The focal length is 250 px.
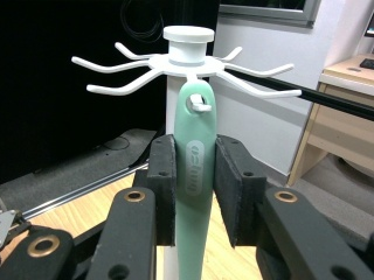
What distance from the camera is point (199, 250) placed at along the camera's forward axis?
140 millimetres

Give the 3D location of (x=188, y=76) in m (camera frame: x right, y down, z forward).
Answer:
(0.000, -0.023, 0.093)

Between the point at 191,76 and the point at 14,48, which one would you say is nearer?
the point at 191,76

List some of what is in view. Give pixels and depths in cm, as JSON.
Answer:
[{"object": "stand", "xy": [187, 52], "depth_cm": 11.9}, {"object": "green utensil", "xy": [195, 175], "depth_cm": 10.6}]

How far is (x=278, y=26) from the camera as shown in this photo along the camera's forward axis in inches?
52.94

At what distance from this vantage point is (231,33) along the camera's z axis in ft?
5.112

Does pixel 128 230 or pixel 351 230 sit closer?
pixel 128 230

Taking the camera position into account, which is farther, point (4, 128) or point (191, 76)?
point (4, 128)

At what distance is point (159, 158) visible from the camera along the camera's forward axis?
0.280 ft

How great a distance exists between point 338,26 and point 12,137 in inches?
65.05

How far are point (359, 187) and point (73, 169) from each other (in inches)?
73.40

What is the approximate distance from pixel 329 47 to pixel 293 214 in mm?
1391

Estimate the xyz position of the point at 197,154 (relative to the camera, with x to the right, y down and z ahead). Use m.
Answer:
(0.004, 0.006, 0.100)

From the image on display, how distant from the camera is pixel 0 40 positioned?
1.031 metres

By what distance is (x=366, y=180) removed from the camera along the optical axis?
1.757 meters

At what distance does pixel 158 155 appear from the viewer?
0.087m

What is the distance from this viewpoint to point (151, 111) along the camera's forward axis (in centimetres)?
188.4

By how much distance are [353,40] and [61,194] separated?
72.14 inches
